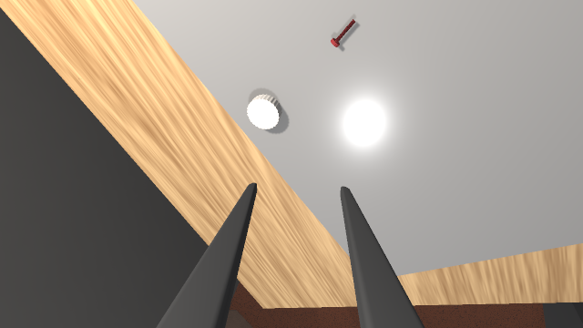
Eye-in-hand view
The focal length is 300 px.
Estimate how far from the lens the bolt at (342, 35) is. I need it in cm. Roughly is fine. Don't use digits.
twenty-nine centimetres
Between the cap at (264, 111) and the bolt at (342, 35), how far is it, in cm? Roughly is fine. Don't use digits.
twelve centimetres
Distance to the surface at (0, 35) exceeds distance to the cap at (264, 111) by how much, in cm? Roughly is fine. Don't use digits.
twelve centimetres
What's the distance between the surface at (235, 5) and the surface at (483, 313), in cm? Roughly is fine. Don't use digits.
one hundred eighty-nine centimetres
What's farther from the viewpoint: the surface at (102, 224) or the surface at (271, 61)?
the surface at (102, 224)
